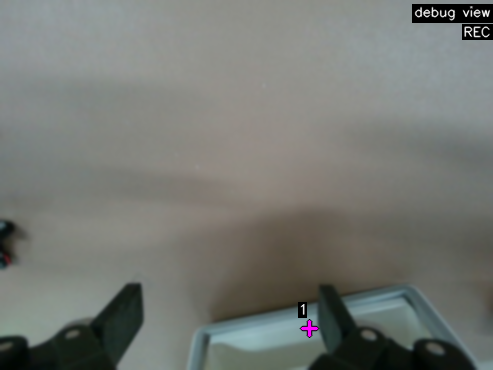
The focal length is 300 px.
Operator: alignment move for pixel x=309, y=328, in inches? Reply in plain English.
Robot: 3 inches right and 5 inches down, then it's aligned.
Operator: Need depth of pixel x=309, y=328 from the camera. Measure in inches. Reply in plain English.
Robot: I'd say 15 inches.
